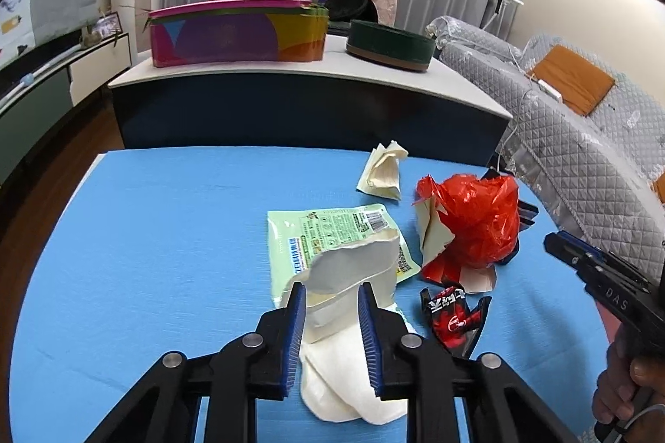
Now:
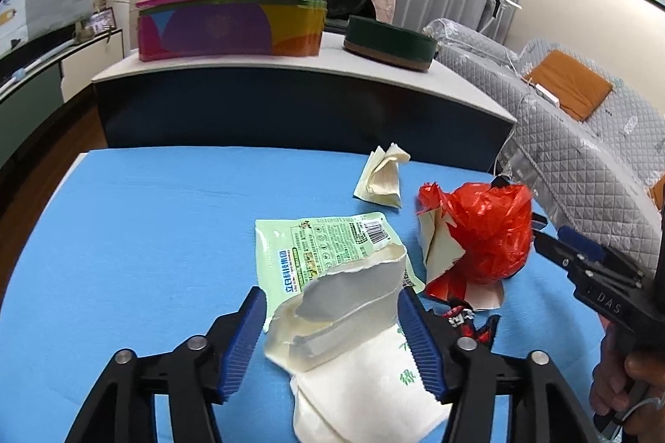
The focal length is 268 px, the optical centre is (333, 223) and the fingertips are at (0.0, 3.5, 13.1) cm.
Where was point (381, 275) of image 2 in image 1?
[377, 254]
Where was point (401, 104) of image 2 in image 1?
[400, 104]
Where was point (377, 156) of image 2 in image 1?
[378, 153]
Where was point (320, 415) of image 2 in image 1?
[325, 383]
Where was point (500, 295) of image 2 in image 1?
[492, 279]
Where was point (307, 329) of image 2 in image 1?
[312, 301]
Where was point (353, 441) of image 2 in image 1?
[355, 407]
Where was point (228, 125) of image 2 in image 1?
[239, 127]
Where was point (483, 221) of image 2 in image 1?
[470, 208]
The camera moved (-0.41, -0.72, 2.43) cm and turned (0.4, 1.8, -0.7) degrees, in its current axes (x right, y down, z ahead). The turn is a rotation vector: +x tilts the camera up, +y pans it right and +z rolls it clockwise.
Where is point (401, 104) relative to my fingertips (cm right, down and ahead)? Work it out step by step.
Same point in image 1: (400, 104)
Lens distortion: too large to triangulate
Depth by eye ~ 28.6 cm
Right of the camera ~ 8.0 cm
Down from the camera ~ -14.0 cm
From the fingertips = (right, down, depth) - fingertips = (8.0, -14.0, 28.6) - (0.0, 3.5, 13.1) = (8.0, -17.5, 15.5) cm
If I closed now, would that point be between the fingertips? no
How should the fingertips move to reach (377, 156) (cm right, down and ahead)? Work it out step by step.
Same point in image 1: (378, 153)
Lens distortion: small
With the camera's turn undone = (378, 153) rotated by (-0.4, -1.8, 0.7) degrees = (370, 156)
Disparity in x = 370 - 377 = -7 px, too small to triangulate
Depth by eye ~ 30.6 cm
Right of the camera ~ 5.2 cm
Down from the camera ~ -7.8 cm
From the fingertips = (right, down, depth) - fingertips = (5.2, -7.8, 30.6) - (0.0, 3.5, 13.1) = (5.2, -11.3, 17.5) cm
If I closed now, would that point be between the fingertips? no
